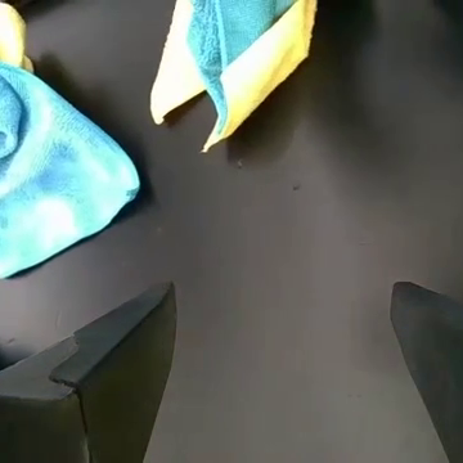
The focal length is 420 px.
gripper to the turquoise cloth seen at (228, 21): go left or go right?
left
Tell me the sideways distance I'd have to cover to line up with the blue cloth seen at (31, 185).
18.3 cm left
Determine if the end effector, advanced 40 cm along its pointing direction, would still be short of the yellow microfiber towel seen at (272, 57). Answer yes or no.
no
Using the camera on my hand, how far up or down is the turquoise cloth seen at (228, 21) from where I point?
9.3 cm up
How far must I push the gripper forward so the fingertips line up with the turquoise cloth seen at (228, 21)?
19.0 cm
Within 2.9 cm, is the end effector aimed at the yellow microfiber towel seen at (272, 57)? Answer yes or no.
no
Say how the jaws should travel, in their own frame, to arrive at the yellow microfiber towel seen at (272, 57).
0.5 cm right, 7.2 cm up, 19.0 cm forward
